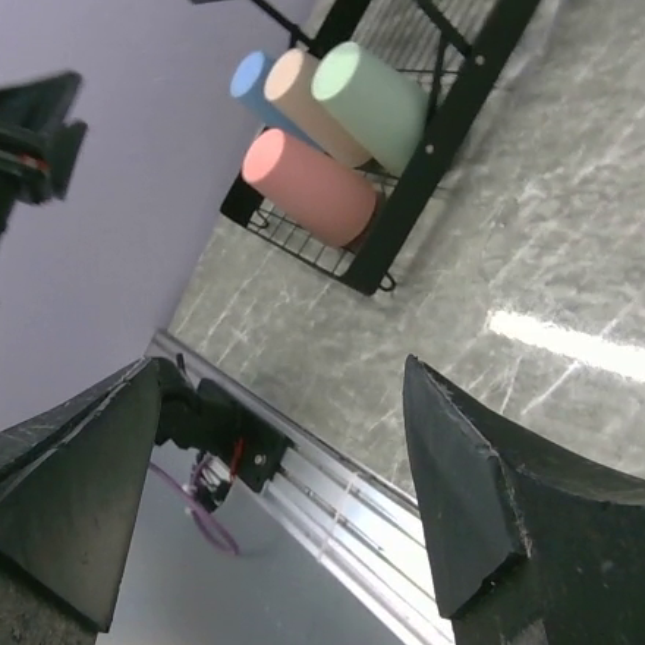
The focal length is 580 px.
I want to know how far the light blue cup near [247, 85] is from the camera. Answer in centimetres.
64.9 centimetres.
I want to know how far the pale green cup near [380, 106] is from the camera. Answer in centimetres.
52.4 centimetres.
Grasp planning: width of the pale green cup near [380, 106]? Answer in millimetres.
69 millimetres.
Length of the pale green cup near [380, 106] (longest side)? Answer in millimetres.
118 millimetres.
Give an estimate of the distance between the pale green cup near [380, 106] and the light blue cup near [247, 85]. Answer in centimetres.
19.4 centimetres.
